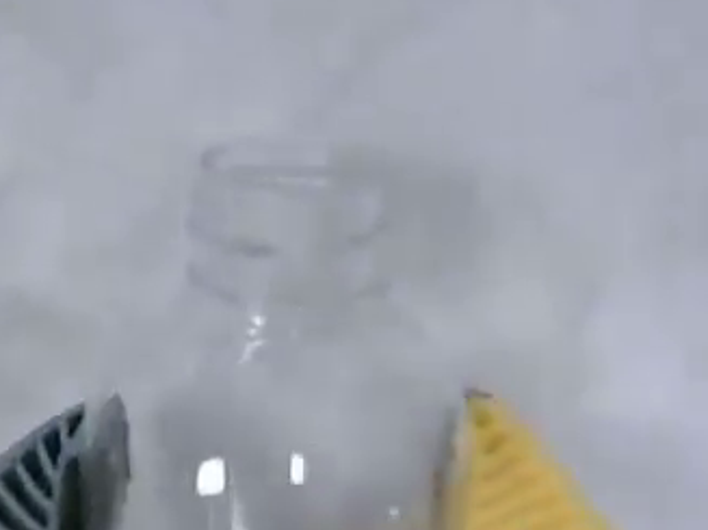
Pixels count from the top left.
What's the depth to the point at (22, 59) (millimeters)?
Answer: Roughly 117mm.
Find the depth of the point at (674, 295). Give it in millimeters.
Answer: Looks like 131mm.
Please tell me the depth of the point at (59, 492) as seen from the camera. Give it in millimeters.
Answer: Somewhere near 125mm.
depth from camera for the point at (611, 130)
Give it in millimeters.
Answer: 123mm.
please estimate depth for the point at (546, 252)
Give it in millimeters.
Answer: About 128mm.
Camera-to-point at (600, 85) range (millimeters)?
Answer: I'd estimate 121mm.
distance from the point at (611, 130) to the point at (600, 85) (millimeters)?
Answer: 6mm or so.
